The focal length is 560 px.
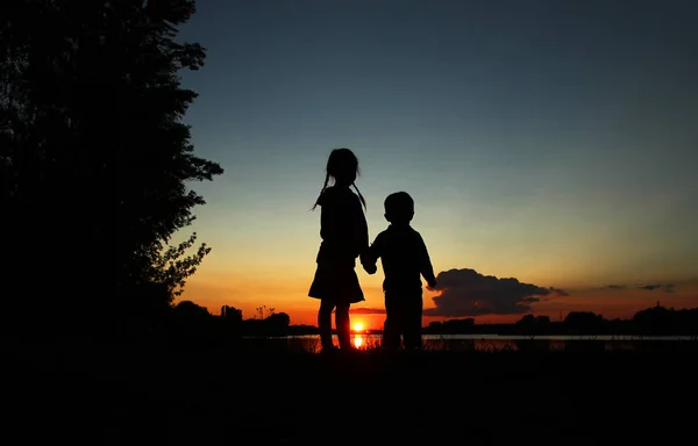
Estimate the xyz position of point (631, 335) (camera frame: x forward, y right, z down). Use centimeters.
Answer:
(1043, 522, 208)

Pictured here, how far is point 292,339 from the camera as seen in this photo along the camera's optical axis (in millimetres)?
9414

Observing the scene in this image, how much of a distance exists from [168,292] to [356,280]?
50.6ft

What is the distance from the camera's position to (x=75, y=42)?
20969mm

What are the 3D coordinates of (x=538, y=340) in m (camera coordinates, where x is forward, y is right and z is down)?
(8.11, 2.72, 1.70)

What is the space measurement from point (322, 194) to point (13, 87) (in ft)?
54.8

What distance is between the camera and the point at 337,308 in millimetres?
8367

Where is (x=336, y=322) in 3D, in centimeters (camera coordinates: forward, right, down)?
(848, -18, 150)

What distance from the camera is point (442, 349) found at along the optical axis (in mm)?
7559

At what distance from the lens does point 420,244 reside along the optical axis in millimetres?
9438

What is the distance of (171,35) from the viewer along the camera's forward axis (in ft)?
77.3

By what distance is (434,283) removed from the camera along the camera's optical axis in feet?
31.5

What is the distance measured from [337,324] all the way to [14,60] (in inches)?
710

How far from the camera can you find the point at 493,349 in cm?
740

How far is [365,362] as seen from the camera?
5.92 m
